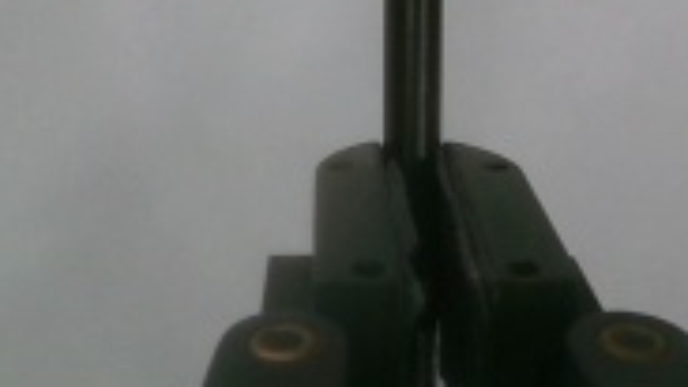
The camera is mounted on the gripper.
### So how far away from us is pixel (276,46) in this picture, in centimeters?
Roughly 16.6 centimeters.

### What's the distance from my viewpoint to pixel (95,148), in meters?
Roughly 0.155 meters.

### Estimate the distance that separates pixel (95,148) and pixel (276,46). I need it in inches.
Roughly 1.6 inches.

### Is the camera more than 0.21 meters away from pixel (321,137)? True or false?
False.

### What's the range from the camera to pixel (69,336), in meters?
Roughly 0.143 meters.

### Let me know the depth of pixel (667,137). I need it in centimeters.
Roughly 17.1 centimeters.

